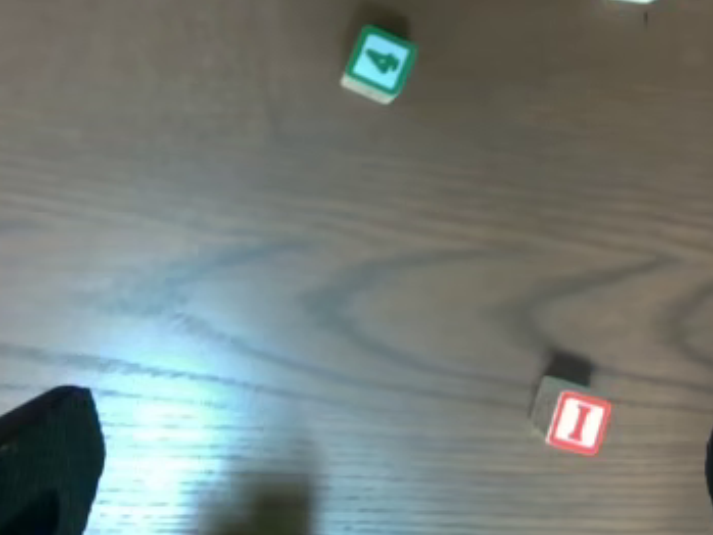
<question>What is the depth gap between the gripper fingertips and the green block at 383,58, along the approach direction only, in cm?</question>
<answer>26.7 cm</answer>
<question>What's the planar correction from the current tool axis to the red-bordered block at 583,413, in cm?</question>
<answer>Right by 10.0 cm; down by 19.5 cm</answer>
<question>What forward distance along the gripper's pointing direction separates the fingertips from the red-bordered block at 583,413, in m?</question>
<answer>0.198 m</answer>
